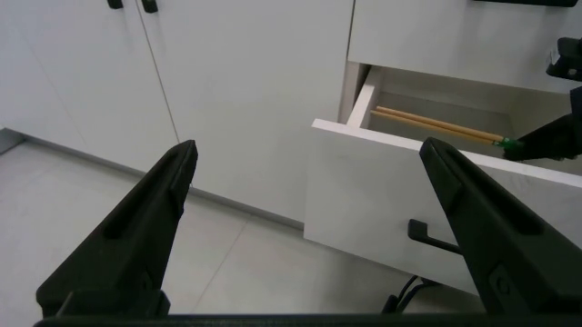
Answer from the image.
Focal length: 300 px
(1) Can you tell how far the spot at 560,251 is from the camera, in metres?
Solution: The camera is 0.073m from the spot at 560,251.
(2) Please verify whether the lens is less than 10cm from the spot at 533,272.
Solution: yes
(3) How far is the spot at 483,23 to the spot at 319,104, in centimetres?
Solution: That's roughly 25.5cm.
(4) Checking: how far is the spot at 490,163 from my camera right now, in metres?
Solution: About 0.286m.
